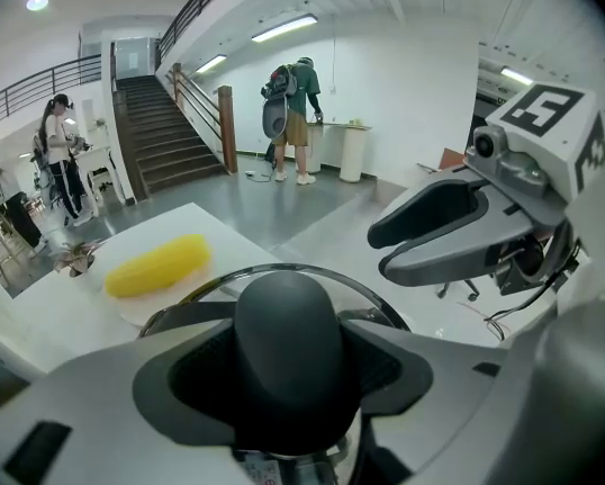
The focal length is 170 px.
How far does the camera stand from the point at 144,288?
15.9 cm

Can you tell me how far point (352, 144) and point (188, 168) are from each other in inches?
91.75

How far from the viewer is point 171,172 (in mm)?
1877

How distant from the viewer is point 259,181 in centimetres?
204.2

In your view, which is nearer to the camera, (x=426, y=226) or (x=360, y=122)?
(x=426, y=226)

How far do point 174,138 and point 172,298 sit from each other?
323.4cm

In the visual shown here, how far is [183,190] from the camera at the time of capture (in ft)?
5.692

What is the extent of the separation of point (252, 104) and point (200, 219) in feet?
12.831

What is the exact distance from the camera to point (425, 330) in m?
0.939

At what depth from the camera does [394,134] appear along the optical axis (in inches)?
76.20

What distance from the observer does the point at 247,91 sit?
9.089ft

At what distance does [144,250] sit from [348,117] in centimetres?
283.3

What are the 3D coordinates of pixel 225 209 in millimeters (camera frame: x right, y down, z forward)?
(-691, -295, 1419)

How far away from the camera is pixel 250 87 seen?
2690 millimetres

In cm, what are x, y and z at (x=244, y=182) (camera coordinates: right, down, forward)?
(-72.6, -75.9, 199.9)

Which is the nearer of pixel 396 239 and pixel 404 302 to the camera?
pixel 396 239

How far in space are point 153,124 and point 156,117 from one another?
275 mm

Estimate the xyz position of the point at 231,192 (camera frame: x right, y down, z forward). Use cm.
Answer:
(-78.4, -55.0, 173.3)

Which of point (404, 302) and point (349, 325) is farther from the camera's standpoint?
point (404, 302)

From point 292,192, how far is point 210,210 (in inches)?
34.40

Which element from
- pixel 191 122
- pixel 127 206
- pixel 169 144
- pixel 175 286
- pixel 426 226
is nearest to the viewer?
pixel 426 226

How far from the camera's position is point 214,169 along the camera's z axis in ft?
7.324

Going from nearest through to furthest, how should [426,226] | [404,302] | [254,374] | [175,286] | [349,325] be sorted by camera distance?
[254,374]
[349,325]
[426,226]
[175,286]
[404,302]
